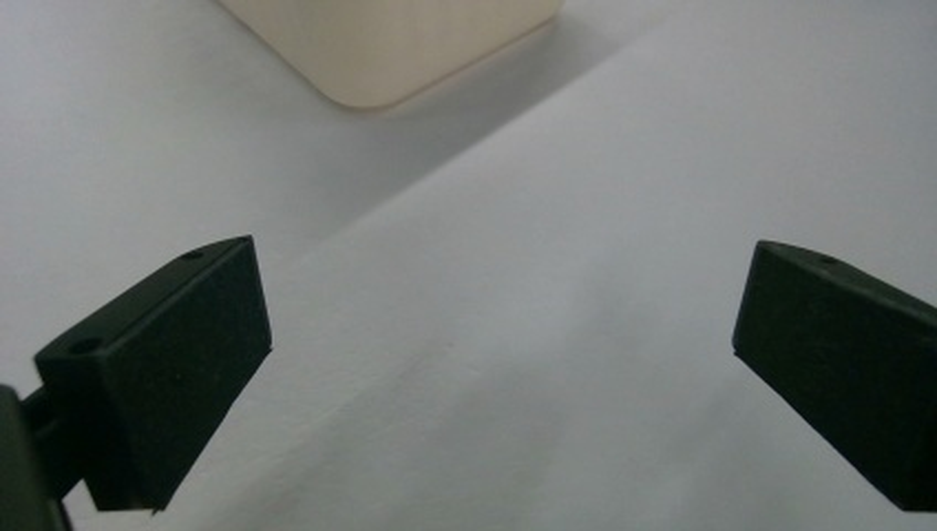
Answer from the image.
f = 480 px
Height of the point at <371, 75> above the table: 21 mm
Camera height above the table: 128 mm
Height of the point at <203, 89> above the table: 0 mm
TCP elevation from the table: 35 mm
